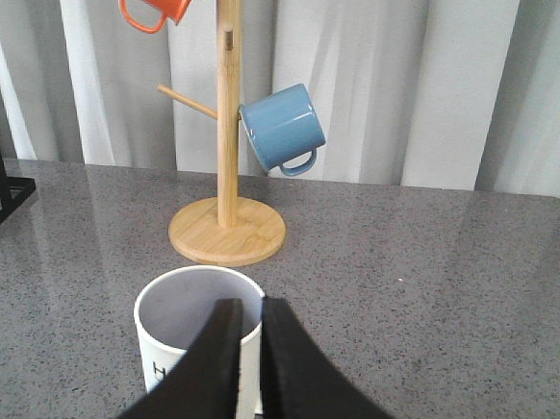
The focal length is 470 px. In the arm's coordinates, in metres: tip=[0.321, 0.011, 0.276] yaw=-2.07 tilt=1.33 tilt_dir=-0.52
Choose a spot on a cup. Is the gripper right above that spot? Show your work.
Cup: at (281, 123)
Spot straight below the gripper: (261, 348)
Offset right in the image ≈ 0.031 m
Offset up in the image ≈ 0.346 m
Image right, in the arm's axes = (cos(yaw), sin(yaw)) = (cos(-2.07), sin(-2.07)) = (-0.479, -0.878)
Image up, in the arm's axes = (-sin(yaw), cos(yaw)) = (0.878, -0.479)
Move = offset right × image right + offset up × image up = 0.031 × (-0.479, -0.878) + 0.346 × (0.878, -0.479) = (0.289, -0.193) m
Target = tip + move = (0.321, 0.011) + (0.289, -0.193) = (0.610, -0.182) m
Distance to move = √(0.289² + (-0.193)²) = 0.348 m
Lined up (within 0.02 m)? 0.348 ≥ 0.02, so no
